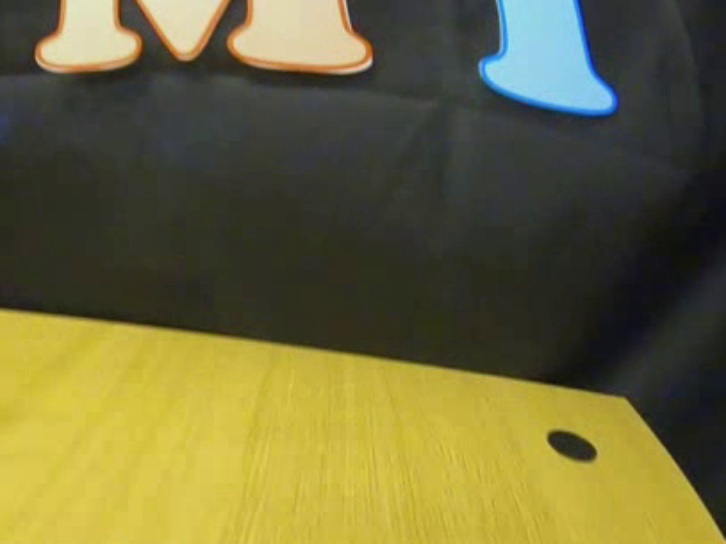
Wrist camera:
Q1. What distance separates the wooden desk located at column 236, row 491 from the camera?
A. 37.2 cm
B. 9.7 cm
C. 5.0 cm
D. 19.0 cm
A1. A.

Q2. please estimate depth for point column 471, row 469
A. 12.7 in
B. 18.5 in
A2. B.

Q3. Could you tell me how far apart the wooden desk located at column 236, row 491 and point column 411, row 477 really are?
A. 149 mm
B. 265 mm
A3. A.

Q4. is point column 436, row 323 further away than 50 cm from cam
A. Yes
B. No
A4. A.

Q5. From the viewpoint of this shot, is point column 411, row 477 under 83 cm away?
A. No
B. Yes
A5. B.

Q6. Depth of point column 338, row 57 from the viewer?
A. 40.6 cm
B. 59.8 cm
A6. B.

